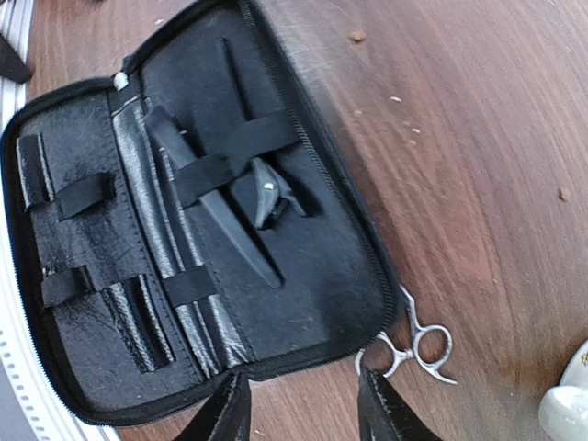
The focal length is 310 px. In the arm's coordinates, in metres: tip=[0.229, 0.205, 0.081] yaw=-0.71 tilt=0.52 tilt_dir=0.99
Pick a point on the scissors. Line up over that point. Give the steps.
Scissors: pixel (419, 331)
Going straight down, the gripper lands at: (311, 339)
Offset right in the picture: about 0.059 m
Offset up in the picture: about -0.002 m
Picture right, in the arm's axes = (cos(yaw), sin(yaw)) = (cos(-0.71), sin(-0.71)) = (0.758, -0.652)
Picture up, in the arm's axes = (-sin(yaw), cos(yaw)) = (0.652, 0.758)
Move = offset right * picture right + offset up * picture up = 0.059 * (0.758, -0.652) + (-0.002) * (0.652, 0.758) = (0.043, -0.040) m
Target = tip + move = (0.229, 0.205) + (0.043, -0.040) = (0.272, 0.165) m
Distance to move = sqrt(0.043^2 + (-0.040)^2) = 0.059 m
Lined up to begin with (within 0.02 m)? 0.059 >= 0.02, so no
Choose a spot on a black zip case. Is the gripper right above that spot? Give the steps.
Black zip case: pixel (197, 243)
Going straight down, the gripper lands at: (311, 339)
Offset right in the picture: about -0.062 m
Offset up in the picture: about 0.049 m
Picture right, in the arm's axes = (cos(yaw), sin(yaw)) = (cos(-0.71), sin(-0.71)) = (0.758, -0.652)
Picture up, in the arm's axes = (-sin(yaw), cos(yaw)) = (0.652, 0.758)
Move = offset right * picture right + offset up * picture up = -0.062 * (0.758, -0.652) + 0.049 * (0.652, 0.758) = (-0.015, 0.078) m
Target = tip + move = (0.229, 0.205) + (-0.015, 0.078) = (0.214, 0.283) m
Distance to move = sqrt((-0.015)^2 + 0.078^2) = 0.079 m
Lined up (within 0.02 m)? 0.079 >= 0.02, so no
